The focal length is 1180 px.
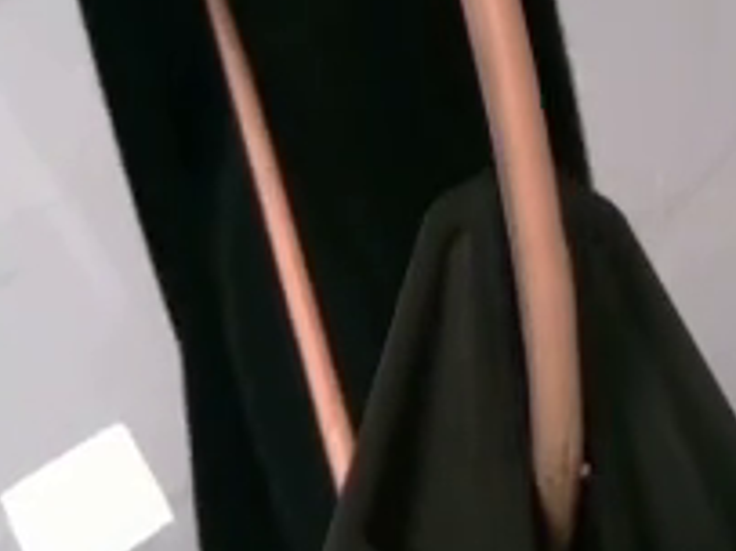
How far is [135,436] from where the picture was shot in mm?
1335

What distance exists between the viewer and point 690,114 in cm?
144.2

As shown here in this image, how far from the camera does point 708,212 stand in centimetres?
135.7

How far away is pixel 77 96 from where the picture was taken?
1.666 metres

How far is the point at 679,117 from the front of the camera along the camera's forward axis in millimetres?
1443

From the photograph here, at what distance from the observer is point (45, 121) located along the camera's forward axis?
166.3cm

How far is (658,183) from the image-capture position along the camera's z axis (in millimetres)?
1397
